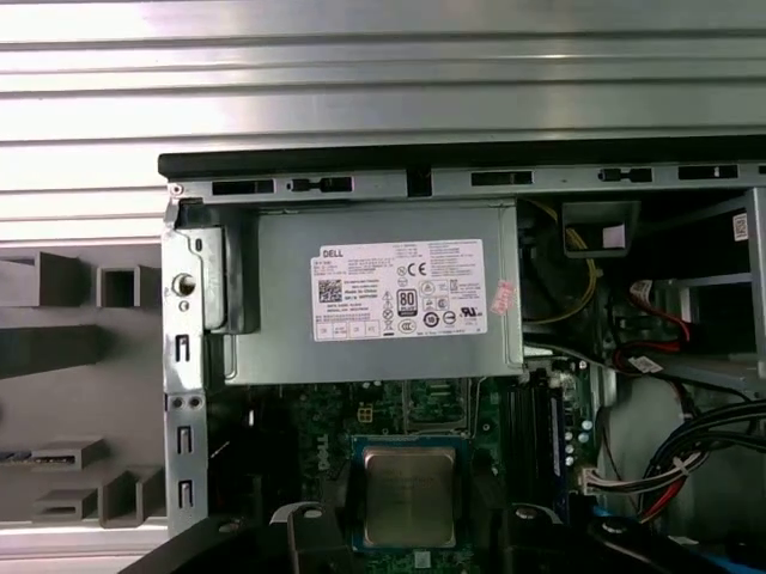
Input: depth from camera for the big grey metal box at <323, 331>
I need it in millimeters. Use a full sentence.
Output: The camera is separated from the big grey metal box at <323, 331> by 213 mm.
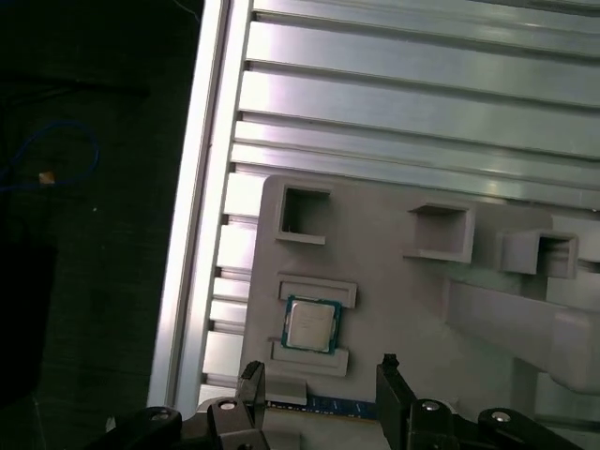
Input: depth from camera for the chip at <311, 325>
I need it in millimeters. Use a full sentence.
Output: The camera is separated from the chip at <311, 325> by 258 mm.
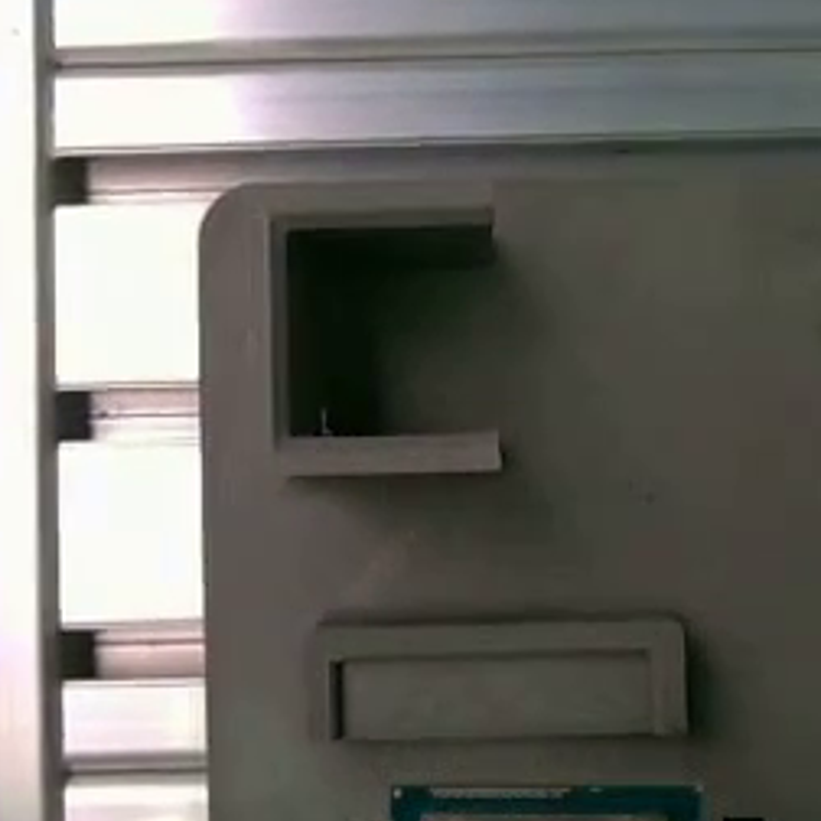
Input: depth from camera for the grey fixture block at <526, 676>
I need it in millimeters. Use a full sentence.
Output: The camera is separated from the grey fixture block at <526, 676> by 201 mm.
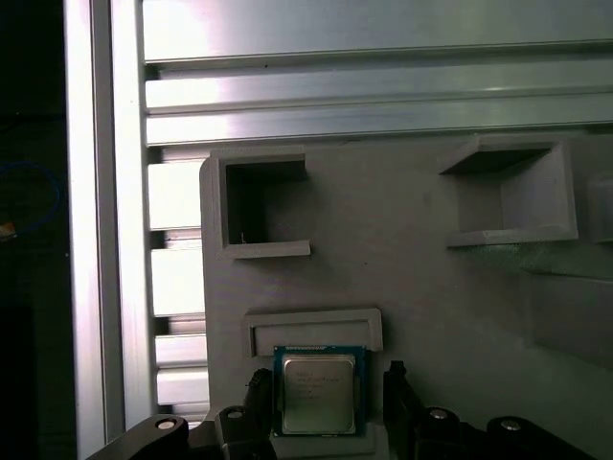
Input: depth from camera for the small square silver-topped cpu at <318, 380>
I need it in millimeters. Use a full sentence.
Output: The camera is separated from the small square silver-topped cpu at <318, 380> by 154 mm.
